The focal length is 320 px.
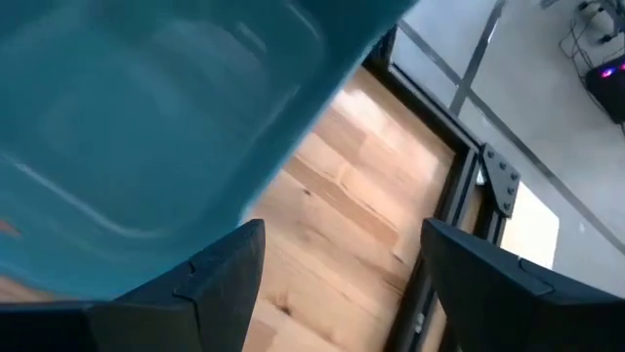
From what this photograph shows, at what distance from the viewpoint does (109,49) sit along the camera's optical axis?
210mm

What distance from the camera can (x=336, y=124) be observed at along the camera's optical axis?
0.279 meters

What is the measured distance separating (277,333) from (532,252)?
1.048 ft

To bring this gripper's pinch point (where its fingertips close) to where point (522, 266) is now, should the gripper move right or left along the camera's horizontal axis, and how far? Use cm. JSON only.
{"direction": "right", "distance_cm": 3.5}

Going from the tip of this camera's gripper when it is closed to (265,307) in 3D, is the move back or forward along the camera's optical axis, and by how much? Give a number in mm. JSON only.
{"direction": "forward", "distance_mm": 115}

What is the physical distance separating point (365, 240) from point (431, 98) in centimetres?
15.8

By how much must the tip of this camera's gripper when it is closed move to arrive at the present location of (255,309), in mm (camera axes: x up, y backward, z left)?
(-76, -113, 56)

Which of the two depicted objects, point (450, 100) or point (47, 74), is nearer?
point (47, 74)

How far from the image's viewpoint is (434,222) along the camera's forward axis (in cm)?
10.0

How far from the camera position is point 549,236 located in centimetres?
40.0

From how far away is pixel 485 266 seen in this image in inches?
2.84

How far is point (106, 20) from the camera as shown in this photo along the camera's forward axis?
0.685 ft

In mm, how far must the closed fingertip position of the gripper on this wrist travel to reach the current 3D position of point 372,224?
174

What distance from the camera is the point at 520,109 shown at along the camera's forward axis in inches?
80.81

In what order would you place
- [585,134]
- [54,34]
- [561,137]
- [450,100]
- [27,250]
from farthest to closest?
[585,134] → [561,137] → [450,100] → [54,34] → [27,250]

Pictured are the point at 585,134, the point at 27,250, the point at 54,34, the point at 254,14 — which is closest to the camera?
the point at 27,250

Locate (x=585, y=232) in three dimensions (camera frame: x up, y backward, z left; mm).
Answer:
(-380, -2096, -1788)

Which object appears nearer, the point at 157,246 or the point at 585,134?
the point at 157,246

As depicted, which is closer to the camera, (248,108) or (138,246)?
(138,246)

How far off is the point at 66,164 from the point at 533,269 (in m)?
0.233

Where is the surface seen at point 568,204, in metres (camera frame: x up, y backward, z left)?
(-0.193, -2.074, -1.658)

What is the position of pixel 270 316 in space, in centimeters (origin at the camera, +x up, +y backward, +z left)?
(-10.1, -22.5, 3.5)

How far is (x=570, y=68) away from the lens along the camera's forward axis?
2.543 m

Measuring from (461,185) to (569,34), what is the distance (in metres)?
3.318

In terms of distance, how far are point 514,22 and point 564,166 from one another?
110.1 centimetres

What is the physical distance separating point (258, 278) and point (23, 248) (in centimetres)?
16.1

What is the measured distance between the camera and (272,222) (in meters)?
0.238
